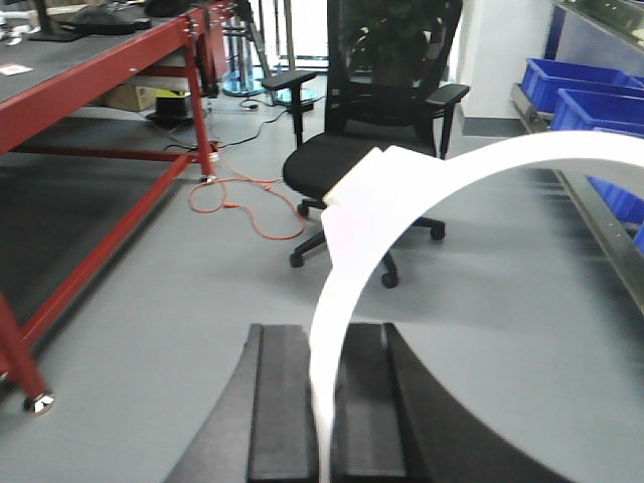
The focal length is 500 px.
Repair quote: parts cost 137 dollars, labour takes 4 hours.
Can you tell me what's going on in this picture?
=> A curved white strip rises in front of a dark gripper, with a black office chair, a red-framed workbench and blue bins in the room beyond.
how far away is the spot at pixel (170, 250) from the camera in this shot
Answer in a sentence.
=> The camera is separated from the spot at pixel (170, 250) by 2.06 metres.
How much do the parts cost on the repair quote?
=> 137 dollars
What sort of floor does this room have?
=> It has a plain, smooth grey floor.
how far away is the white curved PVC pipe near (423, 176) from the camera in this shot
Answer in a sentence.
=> Along the camera's viewing axis, the white curved PVC pipe near (423, 176) is 0.10 metres out.
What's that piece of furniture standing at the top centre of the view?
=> A black office chair
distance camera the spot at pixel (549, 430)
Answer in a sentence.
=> The spot at pixel (549, 430) lies at roughly 1.33 metres from the camera.
